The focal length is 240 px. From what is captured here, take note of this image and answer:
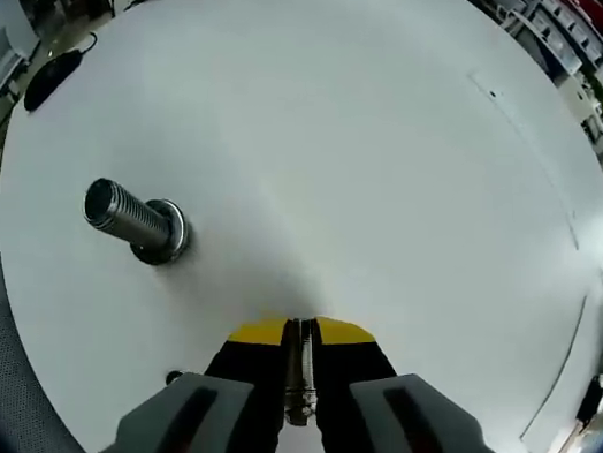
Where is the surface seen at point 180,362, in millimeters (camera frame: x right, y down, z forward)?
(-67, 78, 109)

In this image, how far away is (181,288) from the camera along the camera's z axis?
0.120 m

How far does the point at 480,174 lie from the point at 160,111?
0.863 ft

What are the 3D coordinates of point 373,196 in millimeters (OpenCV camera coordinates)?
(44, -18, 145)

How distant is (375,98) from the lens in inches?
6.59

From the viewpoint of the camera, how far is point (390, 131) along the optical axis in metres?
0.160

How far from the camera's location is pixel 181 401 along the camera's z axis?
0.149 ft

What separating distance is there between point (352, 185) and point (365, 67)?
0.400 feet

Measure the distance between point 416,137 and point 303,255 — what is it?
4.82 inches

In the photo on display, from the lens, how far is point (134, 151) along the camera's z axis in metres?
0.137

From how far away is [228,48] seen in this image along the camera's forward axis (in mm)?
171

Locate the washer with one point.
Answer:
(302,382)

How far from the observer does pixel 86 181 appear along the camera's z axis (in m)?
0.128

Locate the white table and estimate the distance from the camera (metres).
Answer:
[368, 144], 0.154 metres

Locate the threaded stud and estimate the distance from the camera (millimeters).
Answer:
(131, 218), 82 millimeters

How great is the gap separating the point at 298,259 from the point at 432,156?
0.409 ft

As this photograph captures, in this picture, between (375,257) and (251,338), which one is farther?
(375,257)

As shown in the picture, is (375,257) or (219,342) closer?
(219,342)

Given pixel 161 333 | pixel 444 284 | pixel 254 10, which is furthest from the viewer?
pixel 254 10

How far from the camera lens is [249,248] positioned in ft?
0.426
